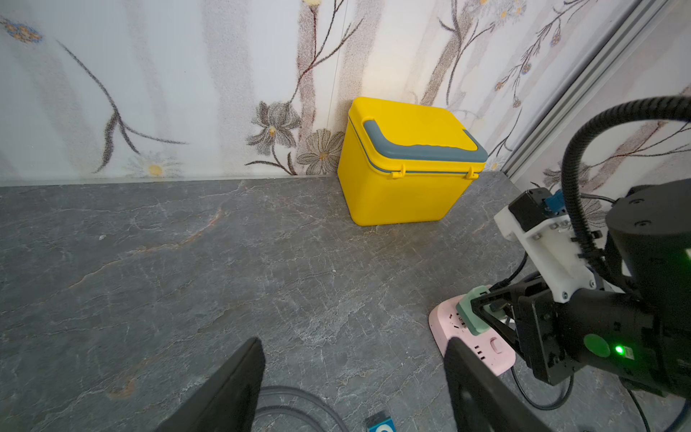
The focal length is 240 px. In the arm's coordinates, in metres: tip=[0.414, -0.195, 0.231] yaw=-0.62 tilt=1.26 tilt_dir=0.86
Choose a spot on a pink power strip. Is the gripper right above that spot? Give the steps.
Pink power strip: pixel (488, 345)
Spot straight below the gripper: (293, 420)
Gap right in the image ~ 0.241 m
Gap up in the image ~ 0.076 m
Image right, in the arm's axes = (cos(yaw), sin(yaw)) = (cos(-0.62), sin(-0.62)) = (0.814, -0.581)
Image up, in the arm's axes = (-sin(yaw), cos(yaw)) = (0.581, 0.814)
Move = gap right * image right + gap up * image up = 0.241 * (0.814, -0.581) + 0.076 * (0.581, 0.814) = (0.240, -0.078) m
New position = tip + move = (0.414, -0.195) + (0.240, -0.078) = (0.654, -0.273) m
Distance to move = sqrt(0.240**2 + (-0.078)**2) = 0.252 m
Lined up (within 0.02 m)? 0.252 >= 0.02, so no
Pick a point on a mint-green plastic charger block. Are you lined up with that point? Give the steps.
Mint-green plastic charger block: pixel (476, 324)
Spot straight below the gripper: (293, 420)
Gap right in the image ~ 0.200 m
Gap up in the image ~ 0.085 m
Image right, in the arm's axes = (cos(yaw), sin(yaw)) = (cos(-0.62), sin(-0.62)) = (0.814, -0.581)
Image up, in the arm's axes = (-sin(yaw), cos(yaw)) = (0.581, 0.814)
Move = gap right * image right + gap up * image up = 0.200 * (0.814, -0.581) + 0.085 * (0.581, 0.814) = (0.212, -0.047) m
New position = tip + move = (0.414, -0.195) + (0.212, -0.047) = (0.626, -0.242) m
Distance to move = sqrt(0.212**2 + (-0.047)**2) = 0.217 m
Lined up (within 0.02 m)? 0.217 >= 0.02, so no
